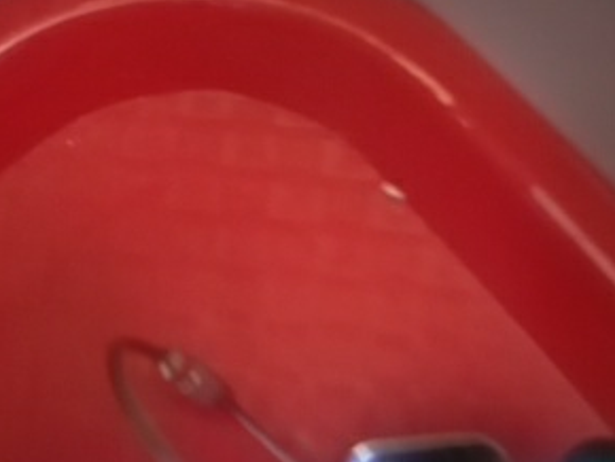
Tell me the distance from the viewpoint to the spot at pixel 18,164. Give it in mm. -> 109 millimeters
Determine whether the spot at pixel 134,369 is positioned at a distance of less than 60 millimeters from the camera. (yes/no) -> no
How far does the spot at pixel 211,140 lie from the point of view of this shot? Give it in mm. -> 112 millimeters
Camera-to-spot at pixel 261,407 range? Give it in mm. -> 99 millimeters
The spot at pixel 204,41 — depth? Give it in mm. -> 109 millimeters
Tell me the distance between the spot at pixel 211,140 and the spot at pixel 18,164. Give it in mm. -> 30 millimeters
